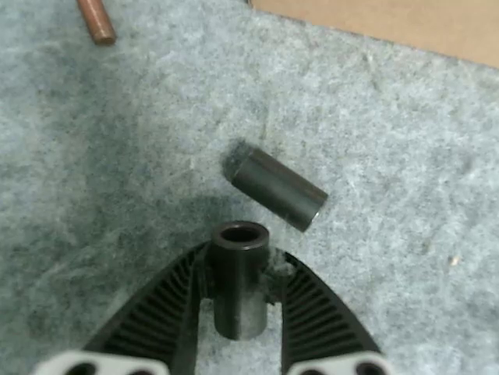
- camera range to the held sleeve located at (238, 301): 106 millimeters.
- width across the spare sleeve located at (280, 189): 16 millimeters.
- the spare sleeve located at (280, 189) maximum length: 33 millimeters.
